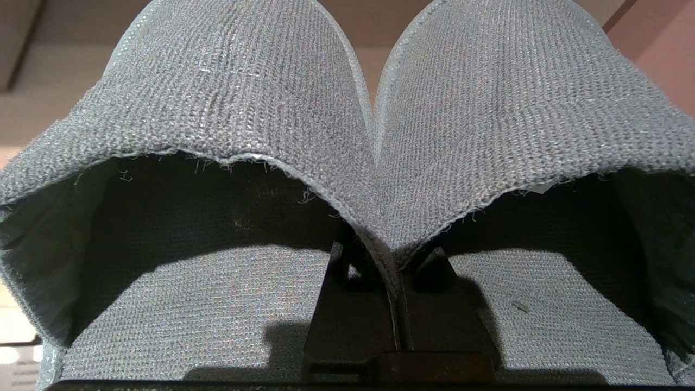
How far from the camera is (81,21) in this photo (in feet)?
2.687

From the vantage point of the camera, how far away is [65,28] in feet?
2.670

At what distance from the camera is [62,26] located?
815 millimetres

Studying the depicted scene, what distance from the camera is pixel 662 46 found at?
49.4 cm

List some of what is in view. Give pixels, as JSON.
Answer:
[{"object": "slippers", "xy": [347, 136]}]

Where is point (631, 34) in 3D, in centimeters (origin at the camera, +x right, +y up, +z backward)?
(44.1, 25.3, -54.9)

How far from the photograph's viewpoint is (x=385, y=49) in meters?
0.792

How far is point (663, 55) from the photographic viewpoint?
1.614ft

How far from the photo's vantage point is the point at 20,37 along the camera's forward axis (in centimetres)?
77.8

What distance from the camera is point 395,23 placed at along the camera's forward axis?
2.667ft

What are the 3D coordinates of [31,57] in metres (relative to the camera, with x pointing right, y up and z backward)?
(-0.723, 0.312, -0.790)
